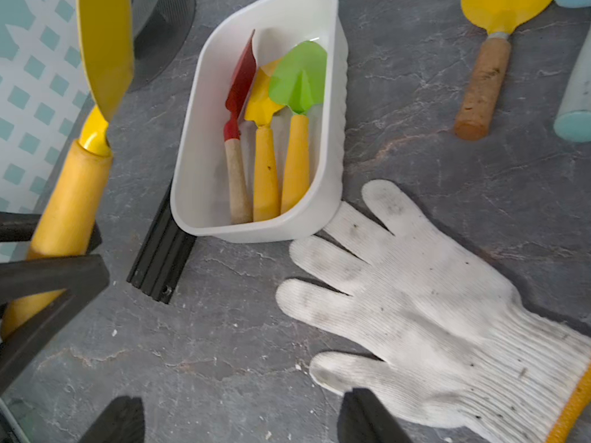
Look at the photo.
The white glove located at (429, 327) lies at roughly 27.9 cm from the camera.
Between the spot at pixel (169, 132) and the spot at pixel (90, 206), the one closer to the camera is the spot at pixel (90, 206).
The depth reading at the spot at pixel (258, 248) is 37.6 cm.
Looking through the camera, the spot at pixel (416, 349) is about 27.8 cm away.
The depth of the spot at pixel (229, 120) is 40.1 cm.
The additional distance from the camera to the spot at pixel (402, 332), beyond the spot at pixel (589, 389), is 4.9 cm.
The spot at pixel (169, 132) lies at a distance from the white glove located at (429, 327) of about 39.6 cm.
